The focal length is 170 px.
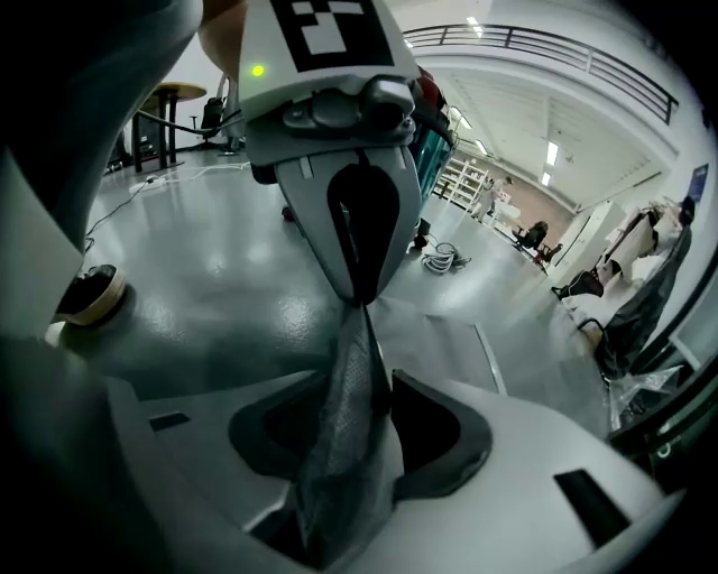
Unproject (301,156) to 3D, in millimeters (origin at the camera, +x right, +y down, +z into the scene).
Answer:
(-33, -74, 78)

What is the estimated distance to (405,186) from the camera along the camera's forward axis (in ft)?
0.354

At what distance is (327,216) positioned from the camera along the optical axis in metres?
0.095

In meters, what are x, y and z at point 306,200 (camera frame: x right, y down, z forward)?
(-0.030, -0.050, 0.088)

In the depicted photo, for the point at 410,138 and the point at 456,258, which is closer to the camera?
the point at 410,138

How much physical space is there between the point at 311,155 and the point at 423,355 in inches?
11.35

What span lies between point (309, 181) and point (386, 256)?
6.9cm

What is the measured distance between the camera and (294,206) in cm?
8.7

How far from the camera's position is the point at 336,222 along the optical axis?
9.8 centimetres

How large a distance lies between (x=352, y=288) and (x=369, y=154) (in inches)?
3.54

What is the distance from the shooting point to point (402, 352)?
0.251 meters

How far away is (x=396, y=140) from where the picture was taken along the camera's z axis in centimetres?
9.2

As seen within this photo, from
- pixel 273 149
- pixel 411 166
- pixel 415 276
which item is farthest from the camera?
pixel 415 276

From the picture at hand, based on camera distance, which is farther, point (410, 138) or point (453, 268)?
point (453, 268)

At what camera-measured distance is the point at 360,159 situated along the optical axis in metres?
0.094

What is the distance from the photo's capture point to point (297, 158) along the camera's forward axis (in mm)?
79

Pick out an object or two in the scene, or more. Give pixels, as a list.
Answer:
- coiled cord (445, 260)
